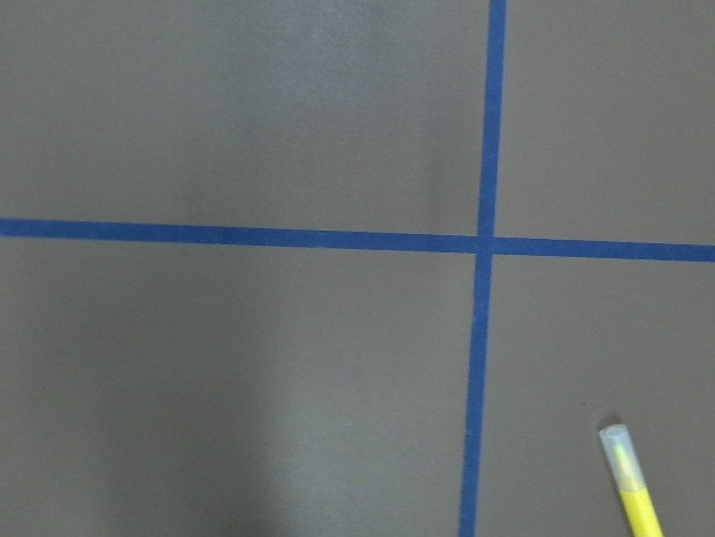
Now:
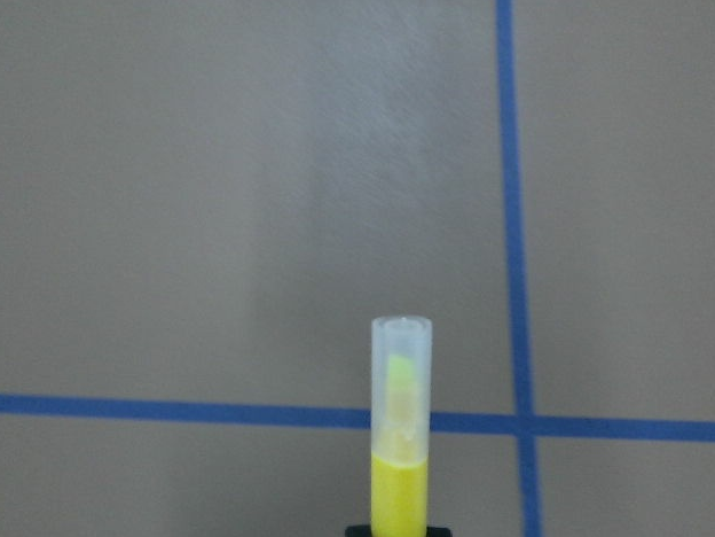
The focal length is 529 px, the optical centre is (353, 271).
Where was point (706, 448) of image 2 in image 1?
[639, 267]
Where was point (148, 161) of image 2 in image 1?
out of view
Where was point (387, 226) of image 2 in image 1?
[371, 58]
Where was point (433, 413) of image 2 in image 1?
[410, 238]
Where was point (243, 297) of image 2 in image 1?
[228, 127]
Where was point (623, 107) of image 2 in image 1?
out of view
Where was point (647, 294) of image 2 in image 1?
[606, 132]
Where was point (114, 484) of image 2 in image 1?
[112, 303]
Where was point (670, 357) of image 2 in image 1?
[619, 189]
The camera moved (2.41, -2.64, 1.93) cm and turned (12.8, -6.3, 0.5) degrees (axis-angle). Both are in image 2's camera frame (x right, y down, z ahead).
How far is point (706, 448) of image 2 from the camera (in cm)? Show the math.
Match in image 1: (639, 267)
Lens distortion: small
With the camera's turn undone = (639, 267) rotated by (-12.8, 6.3, -0.5) degrees = (728, 388)
Shift in y = 388 − 448 = -60 px
Pixels from centre = 388 − 271 = 117 px
Depth = (focal length × move down − pixels from centre × move ahead) ÷ shift = (529 × (-2.64) − 117 × 1.93) ÷ (-60) = (-1396.56 − 225.81) ÷ (-60) = -1622.37 ÷ (-60) = 27.0 cm
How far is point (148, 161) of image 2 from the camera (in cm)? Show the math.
Match in image 1: out of view, so can't triangulate
Depth ≈ 30.7 cm
